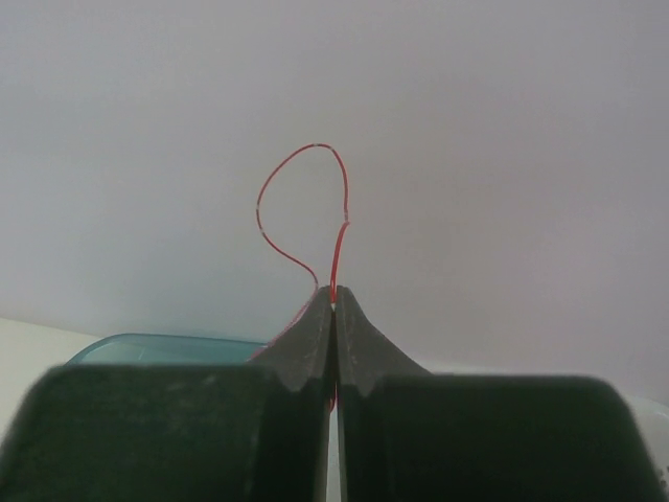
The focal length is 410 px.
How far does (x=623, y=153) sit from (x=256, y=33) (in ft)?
0.832

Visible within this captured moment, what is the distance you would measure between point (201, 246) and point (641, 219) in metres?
0.392

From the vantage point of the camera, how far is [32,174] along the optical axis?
0.423m

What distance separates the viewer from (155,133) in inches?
13.64

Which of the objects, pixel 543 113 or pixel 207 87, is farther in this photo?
pixel 207 87

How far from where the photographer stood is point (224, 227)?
1.334 ft

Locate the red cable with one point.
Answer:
(294, 154)

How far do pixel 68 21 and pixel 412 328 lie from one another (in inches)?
15.89

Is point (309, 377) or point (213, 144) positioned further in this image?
point (213, 144)

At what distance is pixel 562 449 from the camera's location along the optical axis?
1.17 inches

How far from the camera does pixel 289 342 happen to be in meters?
0.094

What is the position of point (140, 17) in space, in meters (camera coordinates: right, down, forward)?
(-0.137, -0.167, 0.283)

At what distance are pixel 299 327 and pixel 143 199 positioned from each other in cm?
36.1

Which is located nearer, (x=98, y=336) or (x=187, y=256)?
(x=187, y=256)

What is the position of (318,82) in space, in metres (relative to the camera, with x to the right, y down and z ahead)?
(-0.012, -0.122, 0.283)

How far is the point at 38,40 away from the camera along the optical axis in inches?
12.40

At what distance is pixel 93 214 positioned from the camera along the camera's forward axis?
1.458ft

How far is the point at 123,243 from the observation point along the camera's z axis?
1.529 feet
